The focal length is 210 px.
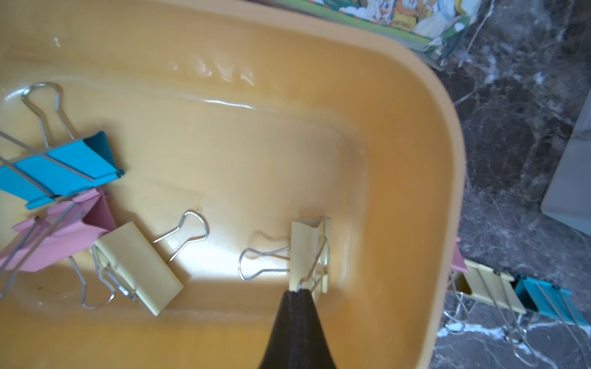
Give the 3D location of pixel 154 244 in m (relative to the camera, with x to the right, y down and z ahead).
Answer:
(-0.089, 0.035, 0.132)

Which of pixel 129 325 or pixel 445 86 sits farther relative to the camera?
pixel 445 86

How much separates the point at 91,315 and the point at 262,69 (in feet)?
0.560

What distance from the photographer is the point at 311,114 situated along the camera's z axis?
13.6 centimetres

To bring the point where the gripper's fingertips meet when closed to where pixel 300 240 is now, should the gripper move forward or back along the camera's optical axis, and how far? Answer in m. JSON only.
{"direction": "forward", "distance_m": 0.045}

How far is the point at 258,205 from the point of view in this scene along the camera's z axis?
13.9 centimetres

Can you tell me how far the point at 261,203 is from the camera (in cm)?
13.9

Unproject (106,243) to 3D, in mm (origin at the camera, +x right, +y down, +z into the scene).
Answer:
(-105, 30, 116)

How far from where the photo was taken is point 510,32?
6.04 inches

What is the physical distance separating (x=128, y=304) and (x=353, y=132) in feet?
0.592

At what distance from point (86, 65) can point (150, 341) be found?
0.154 metres

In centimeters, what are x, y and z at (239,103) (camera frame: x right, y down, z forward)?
(-3.4, -4.8, 13.1)

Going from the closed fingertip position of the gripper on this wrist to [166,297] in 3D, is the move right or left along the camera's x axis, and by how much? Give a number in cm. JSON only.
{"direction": "left", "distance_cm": 7.8}

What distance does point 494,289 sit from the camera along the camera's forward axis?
168 mm

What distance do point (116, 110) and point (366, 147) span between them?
6.18 inches

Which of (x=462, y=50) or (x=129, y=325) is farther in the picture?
(x=462, y=50)

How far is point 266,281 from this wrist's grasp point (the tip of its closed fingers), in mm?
54

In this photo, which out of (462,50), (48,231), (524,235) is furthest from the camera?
(524,235)

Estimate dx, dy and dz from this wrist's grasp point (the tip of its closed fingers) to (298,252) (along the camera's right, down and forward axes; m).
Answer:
(0.003, -0.008, 0.046)

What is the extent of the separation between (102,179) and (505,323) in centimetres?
32.3

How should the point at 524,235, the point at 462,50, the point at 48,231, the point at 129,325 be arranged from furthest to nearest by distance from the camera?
1. the point at 524,235
2. the point at 462,50
3. the point at 129,325
4. the point at 48,231

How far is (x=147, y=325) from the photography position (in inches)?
5.17

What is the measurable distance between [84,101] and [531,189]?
32.5 cm

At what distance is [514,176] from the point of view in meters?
0.166

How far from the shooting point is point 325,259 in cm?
14.5

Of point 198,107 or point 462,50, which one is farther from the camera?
point 462,50

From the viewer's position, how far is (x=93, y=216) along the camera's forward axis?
0.119 m
